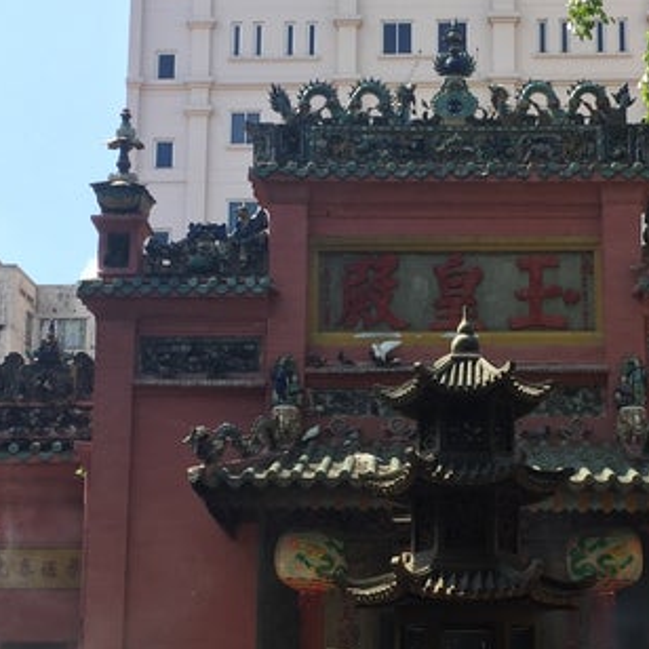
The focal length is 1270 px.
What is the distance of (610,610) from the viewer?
1365 cm

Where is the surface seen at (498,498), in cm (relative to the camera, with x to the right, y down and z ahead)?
(124, 124, 896)

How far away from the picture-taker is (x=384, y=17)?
46.4 m

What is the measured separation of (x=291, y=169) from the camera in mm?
15437

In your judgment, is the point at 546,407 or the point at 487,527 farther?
the point at 546,407

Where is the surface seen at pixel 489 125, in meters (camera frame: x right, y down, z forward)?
(2.03, -2.42, 15.68)

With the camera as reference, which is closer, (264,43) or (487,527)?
(487,527)

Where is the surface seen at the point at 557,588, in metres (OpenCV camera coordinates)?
(1.65, 1.88, 8.83)

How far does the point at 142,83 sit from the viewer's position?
46.8 m

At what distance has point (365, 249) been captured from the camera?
15503mm

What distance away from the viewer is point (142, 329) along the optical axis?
15.5 meters

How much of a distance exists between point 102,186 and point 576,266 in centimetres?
587

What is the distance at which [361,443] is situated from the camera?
1413cm

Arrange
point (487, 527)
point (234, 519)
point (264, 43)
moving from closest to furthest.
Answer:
point (487, 527) < point (234, 519) < point (264, 43)

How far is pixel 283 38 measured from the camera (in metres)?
46.8

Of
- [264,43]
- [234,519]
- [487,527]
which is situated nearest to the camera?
[487,527]

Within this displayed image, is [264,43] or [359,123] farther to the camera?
[264,43]

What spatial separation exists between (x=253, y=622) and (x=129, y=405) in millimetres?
2976

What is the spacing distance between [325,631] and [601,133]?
22.3 feet

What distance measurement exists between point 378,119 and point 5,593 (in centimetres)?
741

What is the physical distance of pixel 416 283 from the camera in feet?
50.4

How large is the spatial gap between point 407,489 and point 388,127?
7678mm

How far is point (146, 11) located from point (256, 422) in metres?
36.0
